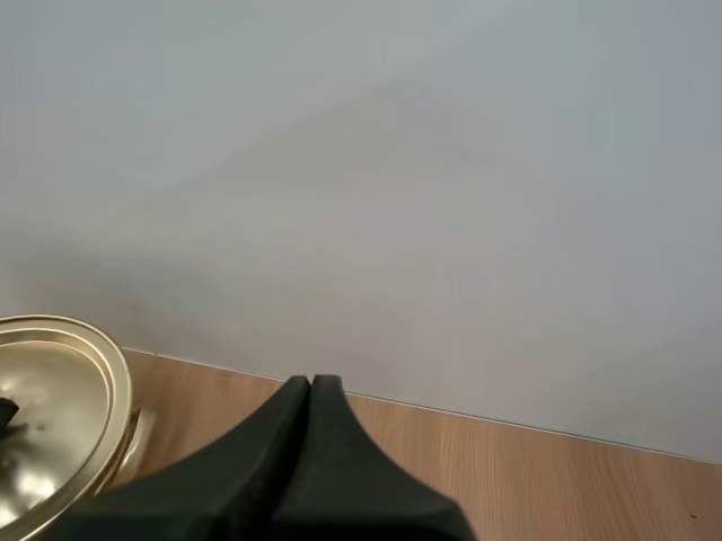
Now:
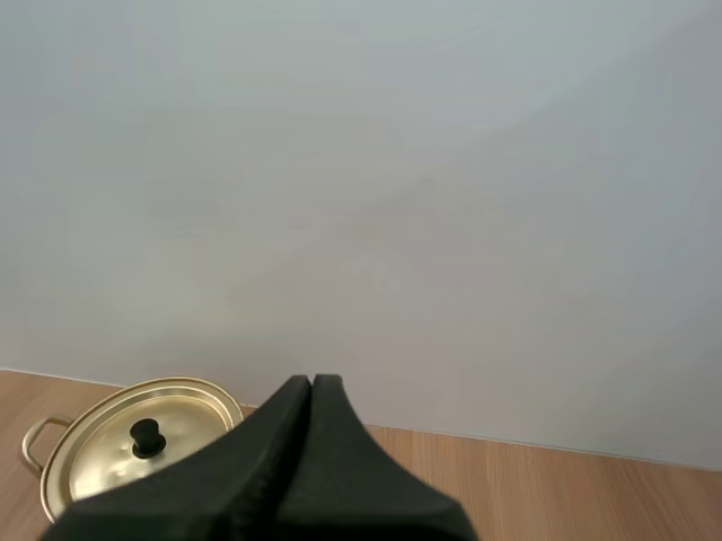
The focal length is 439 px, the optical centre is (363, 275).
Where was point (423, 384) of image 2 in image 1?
[375, 348]
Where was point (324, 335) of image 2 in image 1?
[246, 279]
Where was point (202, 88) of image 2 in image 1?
out of view
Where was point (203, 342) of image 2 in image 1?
[82, 268]
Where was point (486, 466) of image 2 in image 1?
[439, 442]
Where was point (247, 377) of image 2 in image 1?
[149, 314]
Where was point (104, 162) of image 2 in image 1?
out of view
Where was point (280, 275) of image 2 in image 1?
[176, 194]
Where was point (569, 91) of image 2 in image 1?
out of view
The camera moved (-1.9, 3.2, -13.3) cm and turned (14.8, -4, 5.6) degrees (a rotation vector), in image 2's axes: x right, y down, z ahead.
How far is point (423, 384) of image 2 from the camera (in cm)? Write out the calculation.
Same point in image 1: (375, 348)
Lens distortion: small
Corrected for the turn = (375, 348) rotated by (-14.8, 4, -5.6) degrees = (422, 470)
Disparity in y = 470 - 384 = 86 px
Pixels from centre = 470 - 275 = 195 px
Depth = (focal length · move down - pixels from centre · move ahead) / disparity = (439 · 3.2 - 195 · (-13.3)) / 86 = (1404.8 - (-2593.5)) / 86 = 3998.3 / 86 = 46.5 cm
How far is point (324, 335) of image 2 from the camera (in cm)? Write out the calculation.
Same point in image 1: (246, 279)
Lens distortion: small
Corrected for the turn = (246, 279) rotated by (-14.8, 4, -5.6) degrees = (281, 405)
Disparity in y = 405 - 335 = 70 px
Pixels from centre = 405 - 275 = 130 px
Depth = (focal length · move down - pixels from centre · move ahead) / disparity = (439 · 3.2 - 130 · (-13.3)) / 70 = (1404.8 - (-1729)) / 70 = 3133.8 / 70 = 44.8 cm
